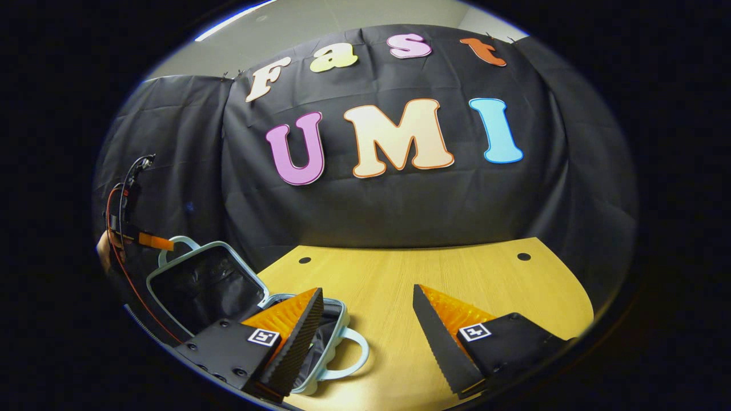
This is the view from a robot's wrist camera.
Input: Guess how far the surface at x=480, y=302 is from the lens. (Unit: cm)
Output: Somewhere near 35.4 centimeters.
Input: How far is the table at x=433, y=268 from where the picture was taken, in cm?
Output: Somewhere near 55.2 centimeters.
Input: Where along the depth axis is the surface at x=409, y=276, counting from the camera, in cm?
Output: 53.5 centimeters or so.
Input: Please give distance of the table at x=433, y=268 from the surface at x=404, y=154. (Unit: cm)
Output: Roughly 45.7 centimeters in a straight line.
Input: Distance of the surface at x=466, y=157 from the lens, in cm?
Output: 56.5 centimeters, roughly.
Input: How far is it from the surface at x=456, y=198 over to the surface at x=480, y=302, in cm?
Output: Around 41.5 centimeters, point to point.
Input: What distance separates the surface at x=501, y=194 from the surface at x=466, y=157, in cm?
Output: Roughly 21.3 centimeters.
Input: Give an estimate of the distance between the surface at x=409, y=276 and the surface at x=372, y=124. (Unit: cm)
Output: Somewhere around 61.4 centimeters.
